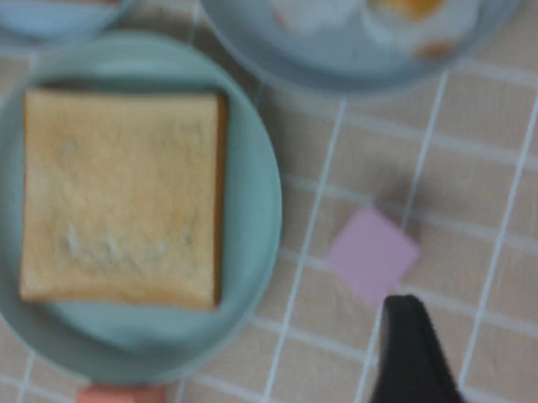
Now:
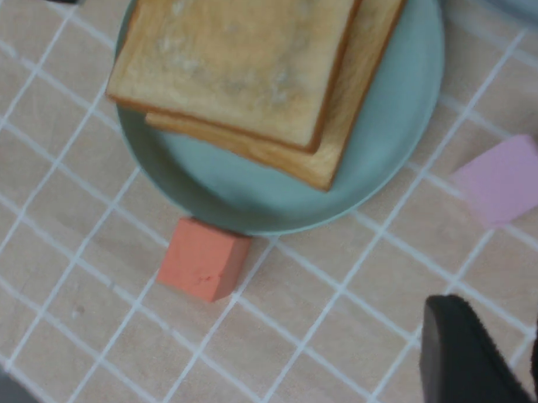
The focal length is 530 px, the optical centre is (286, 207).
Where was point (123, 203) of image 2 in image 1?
[33, 380]
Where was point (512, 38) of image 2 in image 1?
[337, 107]
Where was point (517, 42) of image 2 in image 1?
[343, 109]
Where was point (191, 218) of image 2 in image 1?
[89, 388]
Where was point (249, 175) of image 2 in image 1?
[140, 315]
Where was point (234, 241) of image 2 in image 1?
[136, 401]
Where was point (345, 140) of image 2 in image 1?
[213, 258]
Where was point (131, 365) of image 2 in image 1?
out of view
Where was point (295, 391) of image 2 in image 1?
out of view
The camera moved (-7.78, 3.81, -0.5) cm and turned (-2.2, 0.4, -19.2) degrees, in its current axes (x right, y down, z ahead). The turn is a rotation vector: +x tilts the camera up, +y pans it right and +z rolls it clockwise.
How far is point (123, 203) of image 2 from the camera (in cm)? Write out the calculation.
Match in image 1: (33, 380)
Lens distortion: small
With the camera's turn undone = (33, 380) rotated by (2.2, -0.4, 19.2) degrees = (-9, 266)
Disparity in x = -9 - 123 = -132 px
Pixels from centre = -9 - 286 = -295 px
Depth = (focal length * move right - pixels from centre * move ahead) / disparity = (530 * (-7.78) - (-295) * (-0.5)) / (-132) = (-4123.4 - 147.5) / (-132) = -4270.9 / (-132) = 32.4 cm
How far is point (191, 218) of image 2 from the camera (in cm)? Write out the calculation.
Match in image 1: (89, 388)
Lens distortion: small
With the camera's turn undone = (89, 388) rotated by (2.2, -0.4, 19.2) degrees = (42, 292)
Disparity in x = 42 - 191 = -149 px
Pixels from centre = 42 - 286 = -244 px
Depth = (focal length * move right - pixels from centre * move ahead) / disparity = (530 * (-7.78) - (-244) * (-0.5)) / (-149) = (-4123.4 - 122) / (-149) = -4245.4 / (-149) = 28.5 cm
